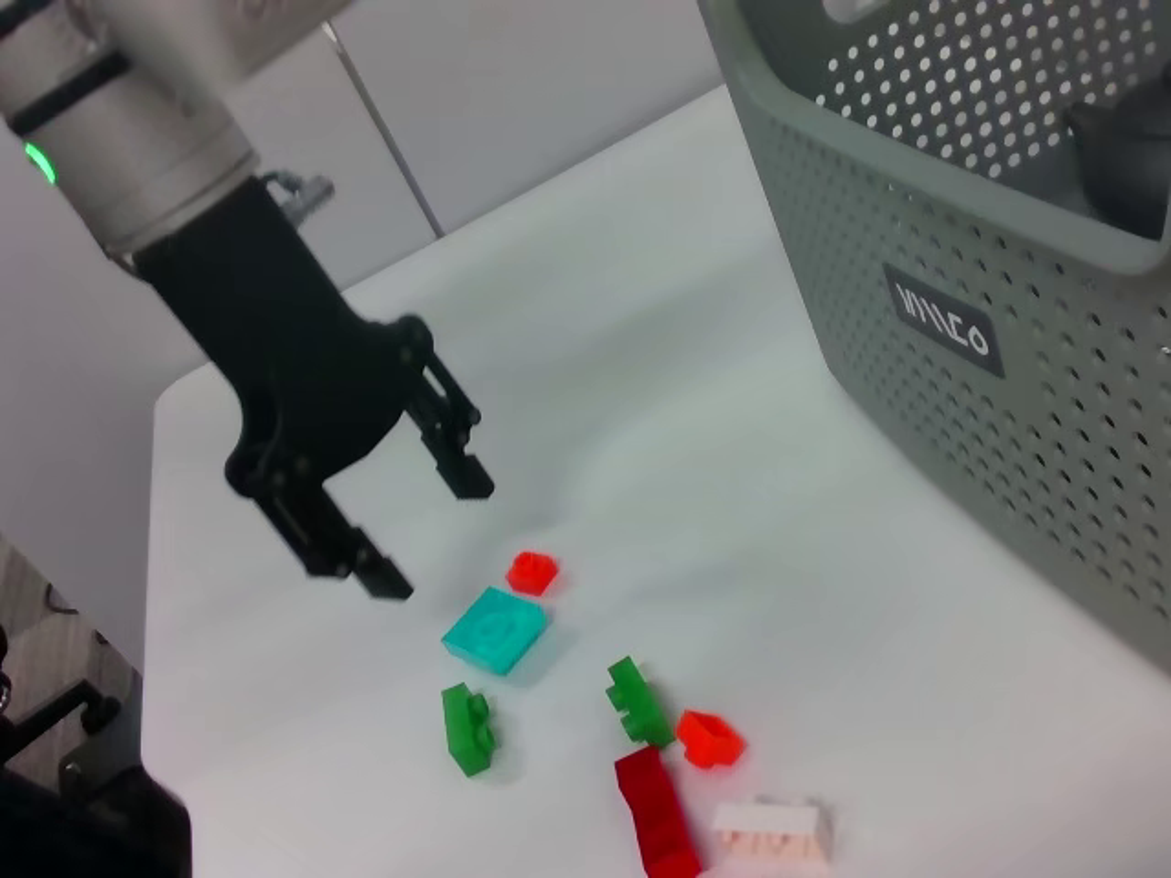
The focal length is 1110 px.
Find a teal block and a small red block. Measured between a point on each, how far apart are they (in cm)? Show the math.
Teal block: at (494, 631), depth ≈ 43.5 cm
Small red block: at (533, 571), depth ≈ 45.5 cm
Difference in the image plane ≈ 2.6 cm
Depth difference = 45.5 − 43.5 = 2.0 cm
Total distance = √(difference in the image plane² + depth difference²) = √(2.6² + 2.0²) = 3.3 cm
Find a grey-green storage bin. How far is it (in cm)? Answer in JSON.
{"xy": [952, 277], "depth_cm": 30.0}
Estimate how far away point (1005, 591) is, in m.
0.365
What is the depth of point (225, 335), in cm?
34.4
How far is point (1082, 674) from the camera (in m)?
0.330
